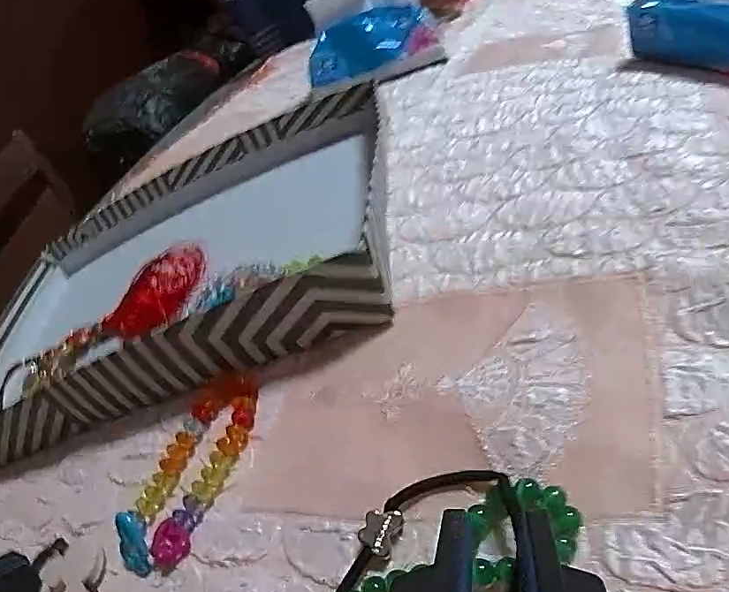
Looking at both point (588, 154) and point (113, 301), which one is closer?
point (588, 154)

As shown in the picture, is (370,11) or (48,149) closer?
(370,11)

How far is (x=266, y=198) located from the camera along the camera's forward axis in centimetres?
36.5

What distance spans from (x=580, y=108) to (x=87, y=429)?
337mm

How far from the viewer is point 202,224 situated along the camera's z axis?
1.252ft

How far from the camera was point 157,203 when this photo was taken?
42.7cm

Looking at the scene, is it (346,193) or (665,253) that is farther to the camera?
(346,193)

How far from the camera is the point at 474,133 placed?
329mm

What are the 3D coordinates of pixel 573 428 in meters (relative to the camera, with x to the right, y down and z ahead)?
(0.060, 0.038, 0.146)

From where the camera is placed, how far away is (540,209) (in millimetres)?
238

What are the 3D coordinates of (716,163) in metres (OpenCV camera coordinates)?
(0.164, -0.072, 0.219)

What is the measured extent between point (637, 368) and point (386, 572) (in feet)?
0.32

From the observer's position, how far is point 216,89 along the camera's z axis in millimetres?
1057

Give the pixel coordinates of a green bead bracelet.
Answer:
(567,521)

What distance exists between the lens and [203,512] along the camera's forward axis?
18.1 centimetres

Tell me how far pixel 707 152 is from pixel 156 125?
2.954 ft

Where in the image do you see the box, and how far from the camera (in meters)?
(231, 328), 0.214 meters

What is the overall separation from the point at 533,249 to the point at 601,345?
63 millimetres

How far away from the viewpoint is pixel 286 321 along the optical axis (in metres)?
0.21
